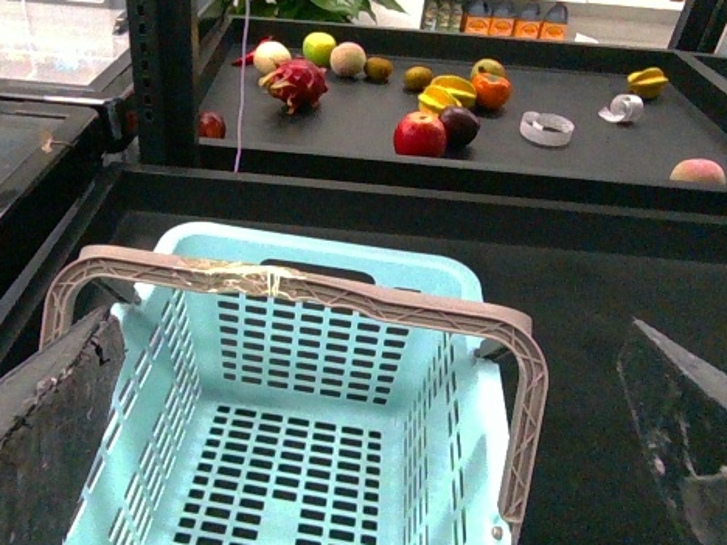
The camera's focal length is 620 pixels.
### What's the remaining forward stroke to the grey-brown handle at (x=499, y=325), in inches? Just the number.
7.0

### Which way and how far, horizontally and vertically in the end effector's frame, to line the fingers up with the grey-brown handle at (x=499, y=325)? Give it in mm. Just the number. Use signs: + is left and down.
-94, 153

